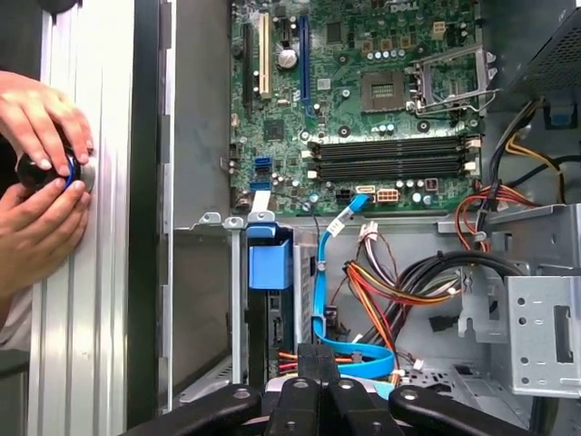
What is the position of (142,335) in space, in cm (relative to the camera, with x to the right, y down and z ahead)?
(-9.1, 6.9, 21.8)

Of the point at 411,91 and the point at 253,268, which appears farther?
the point at 411,91

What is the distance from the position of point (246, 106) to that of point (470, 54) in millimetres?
223

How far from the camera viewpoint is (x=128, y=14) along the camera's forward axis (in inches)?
17.31

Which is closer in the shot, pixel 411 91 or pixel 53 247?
pixel 411 91

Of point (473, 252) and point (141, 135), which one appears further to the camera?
point (473, 252)

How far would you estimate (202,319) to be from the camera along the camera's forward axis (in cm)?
31.4

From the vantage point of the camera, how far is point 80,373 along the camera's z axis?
0.42 m

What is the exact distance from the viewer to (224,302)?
369 millimetres

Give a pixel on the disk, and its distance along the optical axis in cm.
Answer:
(273, 328), 22.3 cm

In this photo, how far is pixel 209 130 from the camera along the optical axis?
0.34m

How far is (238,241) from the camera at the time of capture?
0.753 ft

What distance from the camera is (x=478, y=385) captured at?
30.3cm

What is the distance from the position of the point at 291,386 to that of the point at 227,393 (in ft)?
0.07

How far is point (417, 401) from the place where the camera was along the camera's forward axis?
0.335 feet

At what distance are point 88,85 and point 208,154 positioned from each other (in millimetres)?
232

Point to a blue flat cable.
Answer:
[320, 291]

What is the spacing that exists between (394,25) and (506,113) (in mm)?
138

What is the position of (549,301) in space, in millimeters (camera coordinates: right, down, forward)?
(133, 40, 183)
